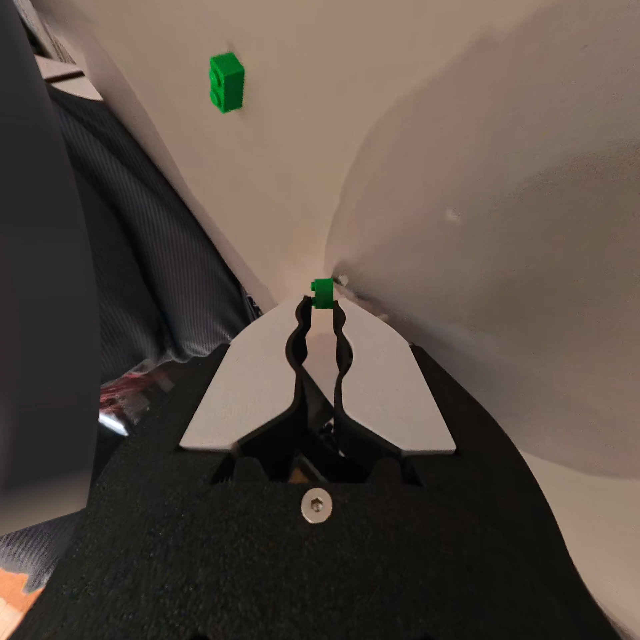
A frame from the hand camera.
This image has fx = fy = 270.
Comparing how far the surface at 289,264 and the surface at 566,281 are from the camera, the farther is the surface at 289,264.
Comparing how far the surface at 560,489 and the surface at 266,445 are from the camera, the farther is the surface at 560,489.
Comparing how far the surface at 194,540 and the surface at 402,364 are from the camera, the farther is the surface at 402,364.
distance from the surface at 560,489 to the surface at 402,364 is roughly 9.7 centimeters
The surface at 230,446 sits 6.3 centimeters from the camera.
